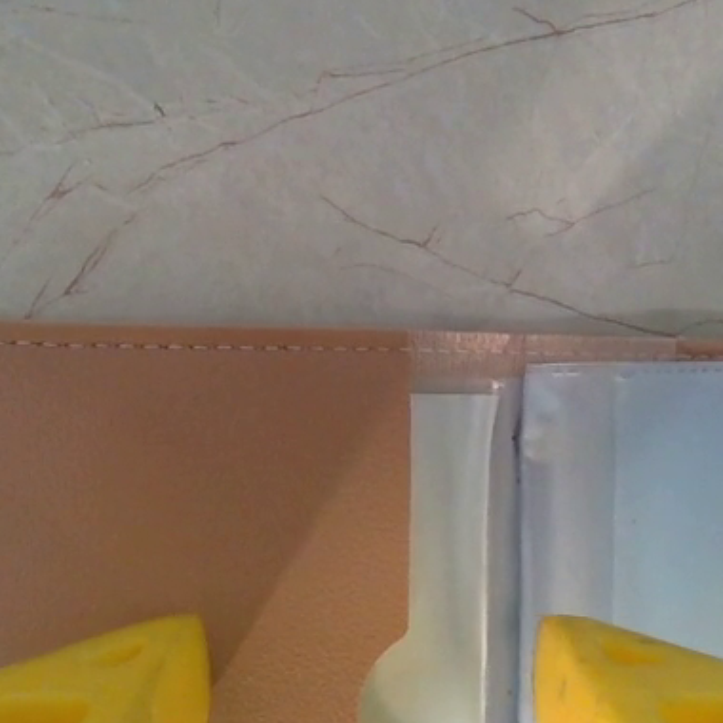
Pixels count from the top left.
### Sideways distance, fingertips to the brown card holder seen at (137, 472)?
left: 3.0 centimeters

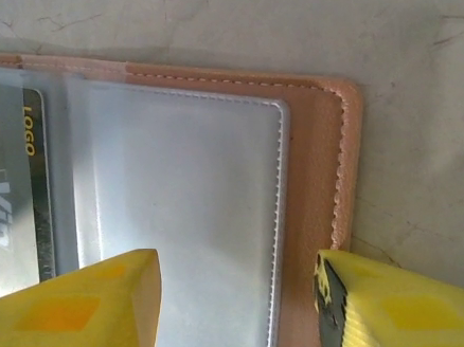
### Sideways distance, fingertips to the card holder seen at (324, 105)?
right: 1.9 centimeters

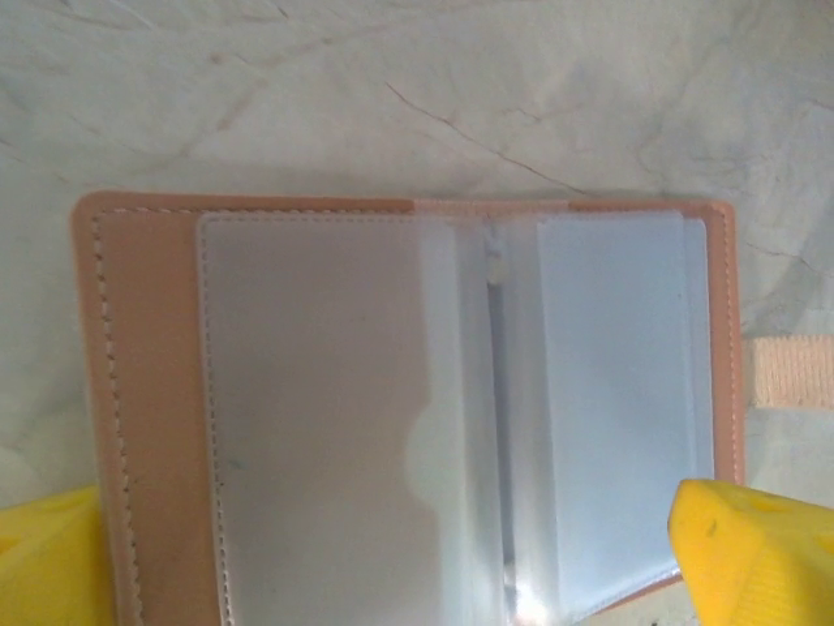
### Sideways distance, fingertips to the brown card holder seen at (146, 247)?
left: 4.8 centimeters

